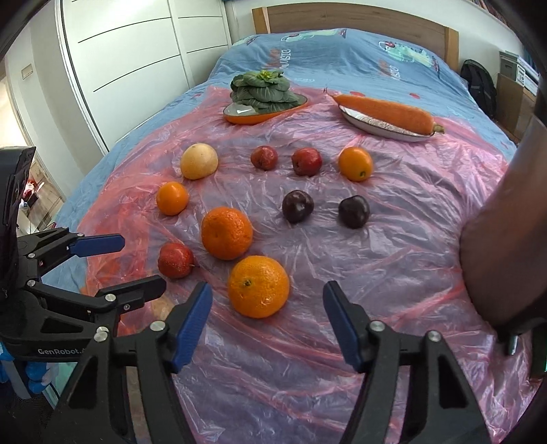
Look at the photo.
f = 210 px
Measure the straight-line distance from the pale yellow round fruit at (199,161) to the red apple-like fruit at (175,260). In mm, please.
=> Approx. 141 mm
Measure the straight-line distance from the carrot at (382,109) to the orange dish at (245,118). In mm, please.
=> Approx. 240 mm
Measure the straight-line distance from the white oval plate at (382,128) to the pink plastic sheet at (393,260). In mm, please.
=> Approx. 222 mm
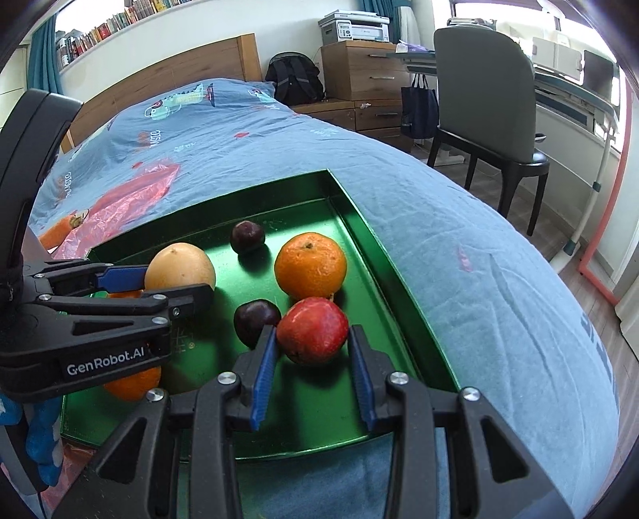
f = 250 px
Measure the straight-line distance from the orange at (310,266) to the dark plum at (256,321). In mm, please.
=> Approx. 43 mm
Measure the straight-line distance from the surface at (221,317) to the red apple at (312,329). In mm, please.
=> Approx. 83 mm
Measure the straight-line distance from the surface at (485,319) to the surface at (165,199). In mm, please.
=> Approx. 402 mm
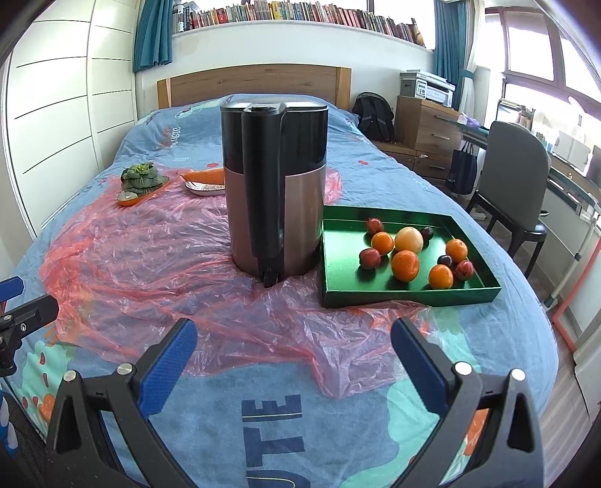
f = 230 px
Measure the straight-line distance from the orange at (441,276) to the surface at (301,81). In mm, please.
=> Approx. 1769 mm
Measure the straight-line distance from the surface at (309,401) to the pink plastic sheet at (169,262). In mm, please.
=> Approx. 293 mm
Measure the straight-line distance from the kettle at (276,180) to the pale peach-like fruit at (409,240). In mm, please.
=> Approx. 265 mm
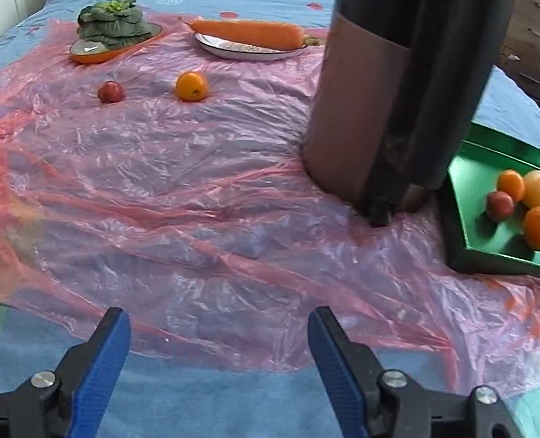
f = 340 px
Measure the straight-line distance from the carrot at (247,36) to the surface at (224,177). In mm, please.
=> Approx. 310 mm
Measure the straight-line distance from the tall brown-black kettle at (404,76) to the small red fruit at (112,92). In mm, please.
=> Approx. 342 mm
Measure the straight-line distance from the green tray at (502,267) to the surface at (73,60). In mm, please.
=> Approx. 660 mm
